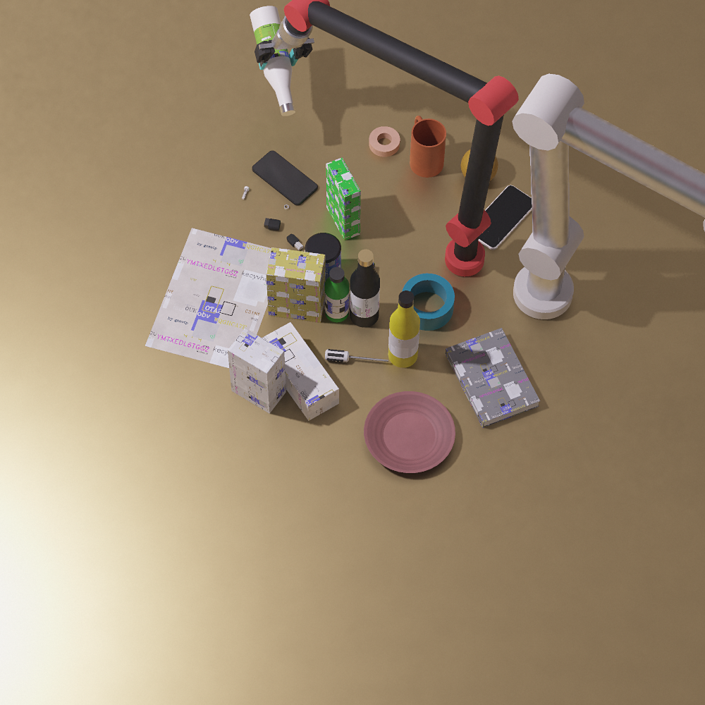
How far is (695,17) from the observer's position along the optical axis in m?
4.43

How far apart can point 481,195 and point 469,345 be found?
325 millimetres

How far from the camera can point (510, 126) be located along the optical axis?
4.28 m

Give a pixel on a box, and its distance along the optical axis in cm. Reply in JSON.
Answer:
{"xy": [304, 374], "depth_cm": 390.7}

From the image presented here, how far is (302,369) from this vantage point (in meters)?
3.91

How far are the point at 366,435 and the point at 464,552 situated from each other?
1.009 feet

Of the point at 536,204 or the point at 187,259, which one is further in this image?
the point at 187,259

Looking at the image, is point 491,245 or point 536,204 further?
point 491,245

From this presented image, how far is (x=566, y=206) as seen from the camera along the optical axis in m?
3.76

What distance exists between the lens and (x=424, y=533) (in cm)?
381.2

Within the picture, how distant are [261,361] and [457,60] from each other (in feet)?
3.15

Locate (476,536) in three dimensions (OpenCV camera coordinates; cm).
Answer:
(24.1, 35.7, 381.0)

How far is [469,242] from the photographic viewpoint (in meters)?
3.97

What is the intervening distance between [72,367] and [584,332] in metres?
1.04

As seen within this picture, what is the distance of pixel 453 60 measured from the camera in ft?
14.32

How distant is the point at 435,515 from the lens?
383.1 cm

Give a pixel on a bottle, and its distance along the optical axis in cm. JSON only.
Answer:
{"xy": [364, 292], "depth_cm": 391.1}

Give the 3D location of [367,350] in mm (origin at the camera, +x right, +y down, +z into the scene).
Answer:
(31, -4, 4007)
